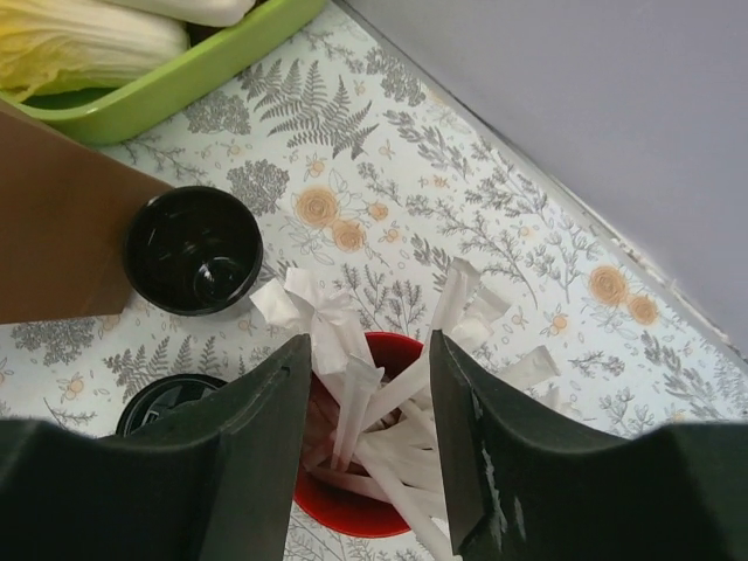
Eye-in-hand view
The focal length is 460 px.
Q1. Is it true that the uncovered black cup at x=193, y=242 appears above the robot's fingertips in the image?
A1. Yes.

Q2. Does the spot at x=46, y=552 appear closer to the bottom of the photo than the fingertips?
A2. Yes.

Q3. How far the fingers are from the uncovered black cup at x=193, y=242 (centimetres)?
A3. 26.1 centimetres in a straight line.

